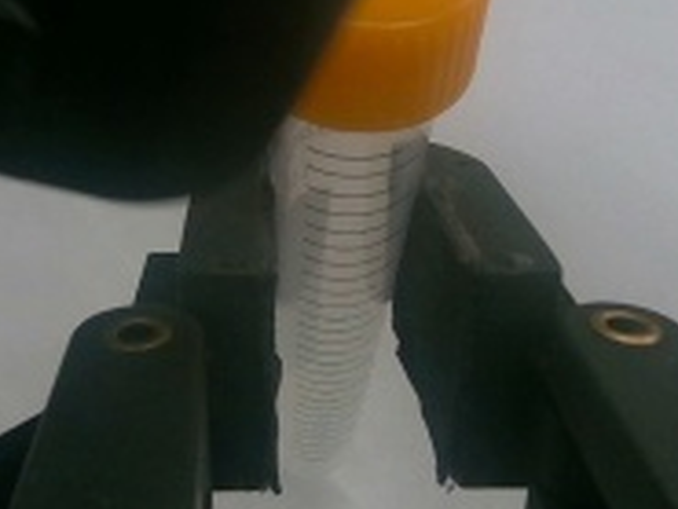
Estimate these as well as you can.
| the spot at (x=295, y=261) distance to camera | 8.9 centimeters |
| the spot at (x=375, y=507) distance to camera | 16.5 centimeters |
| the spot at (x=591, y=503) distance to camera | 7.2 centimeters |
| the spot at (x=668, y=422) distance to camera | 6.3 centimeters |
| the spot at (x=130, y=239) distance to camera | 19.8 centimeters |
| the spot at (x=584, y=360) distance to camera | 7.1 centimeters |
